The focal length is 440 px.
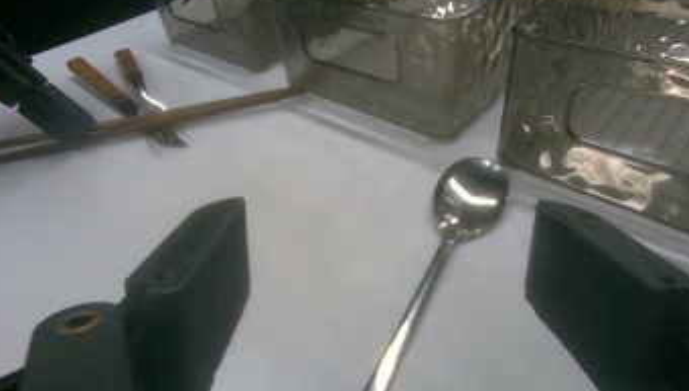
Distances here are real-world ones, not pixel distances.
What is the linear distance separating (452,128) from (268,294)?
14.7 cm

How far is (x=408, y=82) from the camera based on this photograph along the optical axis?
0.851 feet

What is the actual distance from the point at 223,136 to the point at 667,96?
0.251 m

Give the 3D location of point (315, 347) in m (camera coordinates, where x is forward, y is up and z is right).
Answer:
(0.180, -0.062, -0.012)

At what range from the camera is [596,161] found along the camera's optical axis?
205 mm

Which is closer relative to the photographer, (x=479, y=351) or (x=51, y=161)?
(x=479, y=351)

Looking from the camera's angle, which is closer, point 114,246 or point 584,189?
point 584,189

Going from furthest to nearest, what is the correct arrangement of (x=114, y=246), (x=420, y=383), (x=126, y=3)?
1. (x=126, y=3)
2. (x=114, y=246)
3. (x=420, y=383)

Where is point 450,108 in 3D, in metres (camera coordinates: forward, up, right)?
(0.256, 0.051, 0.062)

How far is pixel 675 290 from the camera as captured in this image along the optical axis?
66 millimetres

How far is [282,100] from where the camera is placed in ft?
1.107

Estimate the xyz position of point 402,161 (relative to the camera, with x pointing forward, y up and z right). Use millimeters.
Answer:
(264, 21, 35)

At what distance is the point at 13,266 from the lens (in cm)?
23.6

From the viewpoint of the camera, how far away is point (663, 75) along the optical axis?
0.548ft

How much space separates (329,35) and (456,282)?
17.7 centimetres

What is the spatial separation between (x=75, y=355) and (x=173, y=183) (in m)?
0.235

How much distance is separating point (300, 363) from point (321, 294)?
33 mm

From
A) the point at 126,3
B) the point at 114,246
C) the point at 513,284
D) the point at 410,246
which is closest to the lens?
the point at 513,284

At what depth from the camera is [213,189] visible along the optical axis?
0.265 metres

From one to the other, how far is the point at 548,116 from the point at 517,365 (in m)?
0.117

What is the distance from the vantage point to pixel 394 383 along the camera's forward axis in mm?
165

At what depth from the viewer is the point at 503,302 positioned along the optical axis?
0.184m

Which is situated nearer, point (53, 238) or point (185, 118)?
point (53, 238)
